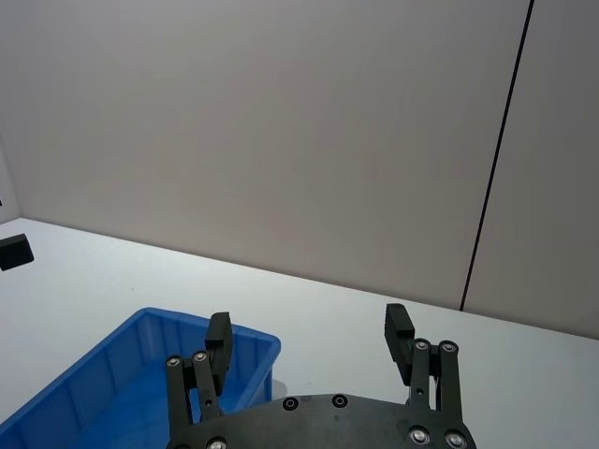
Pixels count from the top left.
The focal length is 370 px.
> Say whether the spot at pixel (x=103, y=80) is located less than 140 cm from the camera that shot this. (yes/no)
yes
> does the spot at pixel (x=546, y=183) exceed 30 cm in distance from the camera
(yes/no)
yes
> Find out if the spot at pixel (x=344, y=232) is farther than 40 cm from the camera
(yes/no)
yes
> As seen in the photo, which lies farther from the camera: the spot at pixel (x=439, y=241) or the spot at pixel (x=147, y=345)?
the spot at pixel (x=439, y=241)
